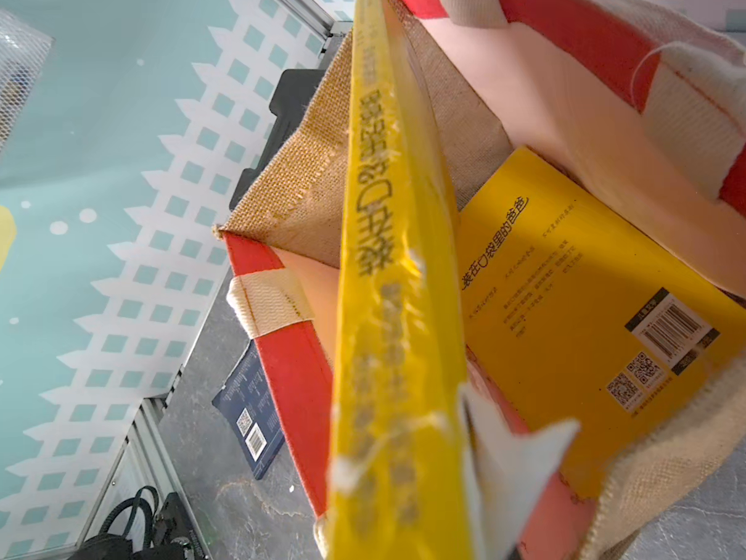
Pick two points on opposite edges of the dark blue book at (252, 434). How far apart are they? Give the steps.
Actual span ≈ 15.1 cm
Endpoints: (232, 370), (265, 472)
Span in the image = √((265 - 232)² + (472 - 370)²) = 107 px
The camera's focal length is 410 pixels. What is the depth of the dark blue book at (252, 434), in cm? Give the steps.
Distance from the camera = focal length × actual span / span in the image = 410 × 15.1 / 107 = 57.9 cm
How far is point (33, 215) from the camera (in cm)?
58.2
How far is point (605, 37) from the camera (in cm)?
15.5
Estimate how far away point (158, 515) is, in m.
0.62
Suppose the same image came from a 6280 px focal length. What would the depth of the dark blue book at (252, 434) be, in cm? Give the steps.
Distance from the camera = focal length × actual span / span in the image = 6280 × 15.1 / 107 = 886.2 cm
